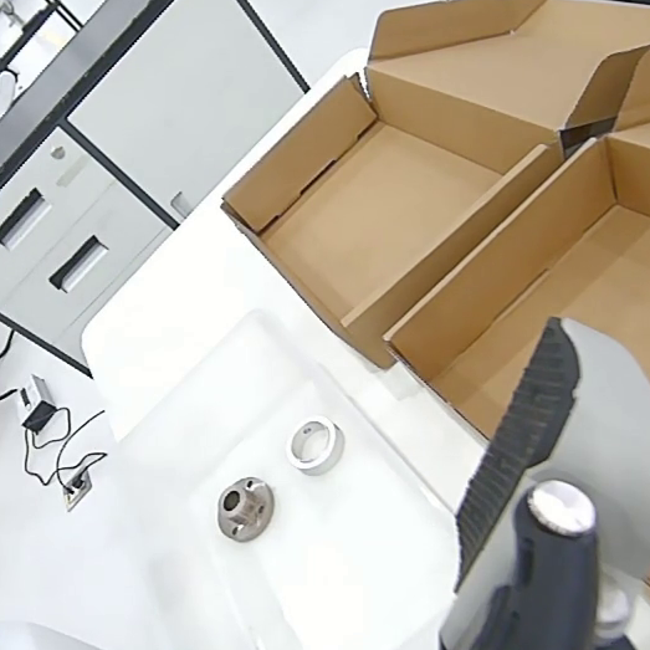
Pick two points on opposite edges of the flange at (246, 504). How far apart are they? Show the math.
Actual size ≈ 5.2 cm
Edge pixels: (246, 477), (246, 541)
Size in pixels = 541 - 477 = 64 px
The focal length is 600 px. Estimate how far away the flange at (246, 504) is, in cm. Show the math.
Distance = focal length * actual size / size in pixels = 600 * 5.2 / 64 = 48.8 cm
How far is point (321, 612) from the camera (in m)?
0.431
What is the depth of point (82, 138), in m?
0.947
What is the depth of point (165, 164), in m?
1.023
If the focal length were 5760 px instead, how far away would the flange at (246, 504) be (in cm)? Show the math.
Distance = focal length * actual size / size in pixels = 5760 * 5.2 / 64 = 468.0 cm
